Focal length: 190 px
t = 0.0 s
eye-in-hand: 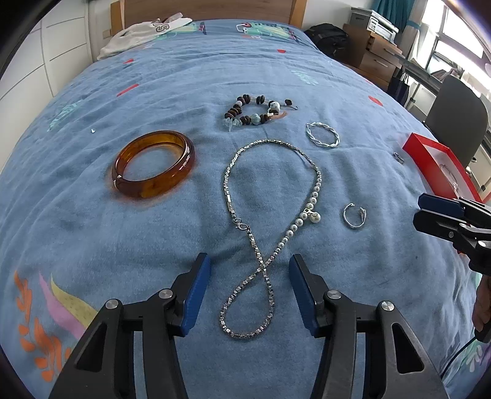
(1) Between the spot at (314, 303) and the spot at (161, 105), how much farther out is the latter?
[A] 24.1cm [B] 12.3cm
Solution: [B] 12.3cm
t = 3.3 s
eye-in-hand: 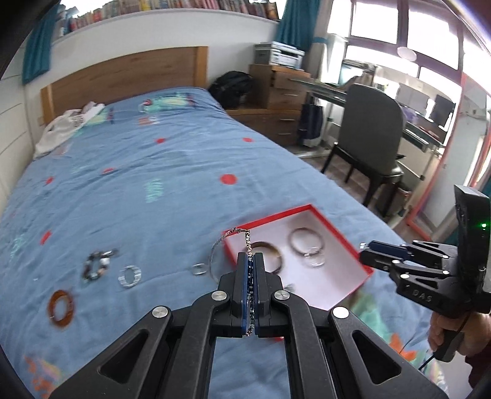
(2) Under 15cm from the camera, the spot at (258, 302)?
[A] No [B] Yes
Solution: [B] Yes
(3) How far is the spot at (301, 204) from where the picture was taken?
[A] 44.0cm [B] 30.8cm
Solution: [A] 44.0cm
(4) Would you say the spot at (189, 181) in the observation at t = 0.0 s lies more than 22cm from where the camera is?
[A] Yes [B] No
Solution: [B] No
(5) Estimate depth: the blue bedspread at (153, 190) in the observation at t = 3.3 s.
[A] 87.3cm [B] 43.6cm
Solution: [B] 43.6cm
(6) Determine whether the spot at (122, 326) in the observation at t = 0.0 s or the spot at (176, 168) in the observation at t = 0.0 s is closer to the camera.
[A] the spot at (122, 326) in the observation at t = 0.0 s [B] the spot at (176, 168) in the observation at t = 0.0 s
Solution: [A] the spot at (122, 326) in the observation at t = 0.0 s
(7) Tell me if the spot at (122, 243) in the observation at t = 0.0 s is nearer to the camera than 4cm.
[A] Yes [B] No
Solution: [B] No
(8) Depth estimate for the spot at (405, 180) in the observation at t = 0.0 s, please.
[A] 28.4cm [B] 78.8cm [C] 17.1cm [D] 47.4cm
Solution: [C] 17.1cm
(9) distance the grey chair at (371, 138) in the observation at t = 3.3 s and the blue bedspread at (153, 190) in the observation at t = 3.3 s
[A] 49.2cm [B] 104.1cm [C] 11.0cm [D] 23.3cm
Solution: [B] 104.1cm
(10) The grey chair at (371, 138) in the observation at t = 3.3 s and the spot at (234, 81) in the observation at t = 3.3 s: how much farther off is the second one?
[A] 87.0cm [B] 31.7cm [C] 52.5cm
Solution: [C] 52.5cm
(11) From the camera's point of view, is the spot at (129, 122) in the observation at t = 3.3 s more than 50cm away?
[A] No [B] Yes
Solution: [B] Yes
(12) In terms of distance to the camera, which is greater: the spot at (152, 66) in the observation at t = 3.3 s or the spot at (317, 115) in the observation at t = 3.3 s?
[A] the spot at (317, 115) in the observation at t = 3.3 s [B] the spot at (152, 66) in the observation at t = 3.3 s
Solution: [A] the spot at (317, 115) in the observation at t = 3.3 s
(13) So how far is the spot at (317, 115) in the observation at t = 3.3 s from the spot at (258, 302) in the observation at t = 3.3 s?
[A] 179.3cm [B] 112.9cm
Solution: [A] 179.3cm
